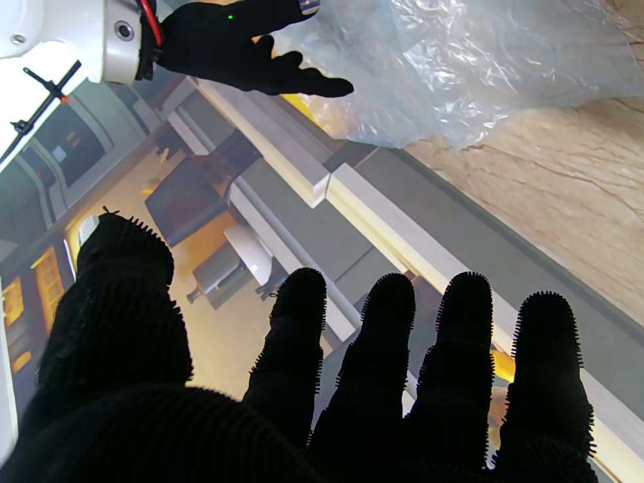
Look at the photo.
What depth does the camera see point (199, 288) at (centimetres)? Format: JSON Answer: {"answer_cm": 67.0}
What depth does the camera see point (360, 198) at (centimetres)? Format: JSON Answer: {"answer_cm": 61.1}
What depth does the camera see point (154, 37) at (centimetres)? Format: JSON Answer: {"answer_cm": 30.7}
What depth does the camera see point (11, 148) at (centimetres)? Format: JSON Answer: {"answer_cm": 115.5}
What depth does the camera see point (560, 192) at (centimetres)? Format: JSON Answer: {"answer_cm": 32.7}
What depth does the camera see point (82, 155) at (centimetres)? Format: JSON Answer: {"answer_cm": 99.3}
